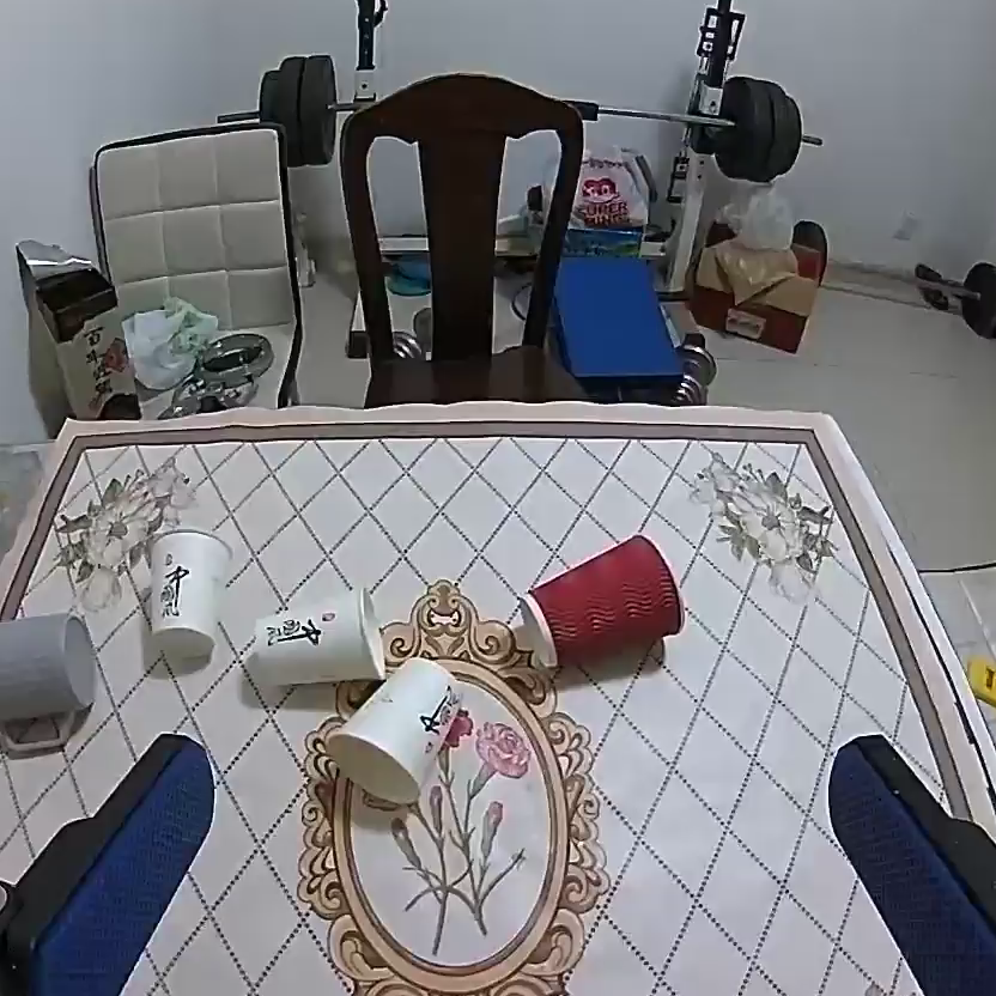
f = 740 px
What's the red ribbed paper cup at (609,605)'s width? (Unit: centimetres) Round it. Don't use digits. seven centimetres
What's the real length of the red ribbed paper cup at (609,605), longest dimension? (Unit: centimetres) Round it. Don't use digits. twelve centimetres
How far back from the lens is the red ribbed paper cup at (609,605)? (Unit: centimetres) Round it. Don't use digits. fifty-five centimetres
